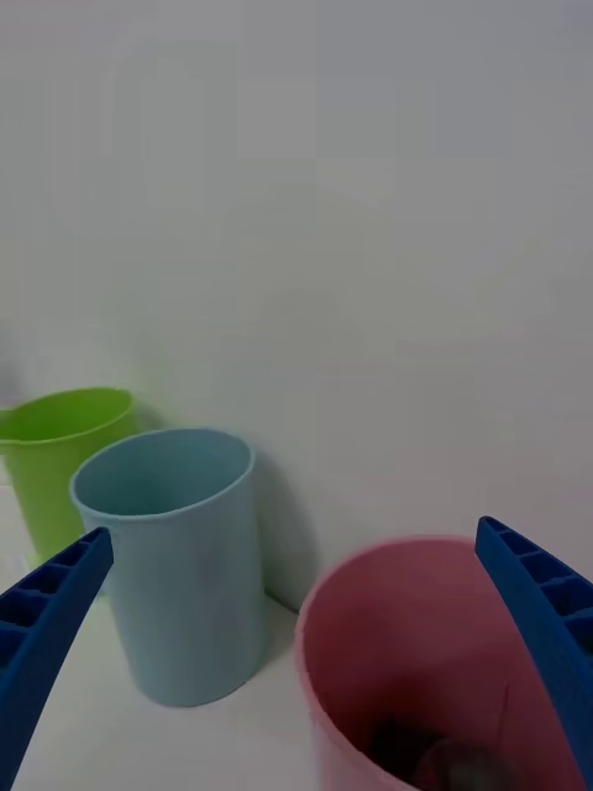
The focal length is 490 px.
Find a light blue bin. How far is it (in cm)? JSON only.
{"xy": [184, 586], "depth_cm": 40.9}
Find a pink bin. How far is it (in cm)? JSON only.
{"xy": [425, 633], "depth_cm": 34.1}
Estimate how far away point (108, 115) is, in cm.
50.9
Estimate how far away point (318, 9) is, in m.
0.320
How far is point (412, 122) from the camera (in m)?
0.300
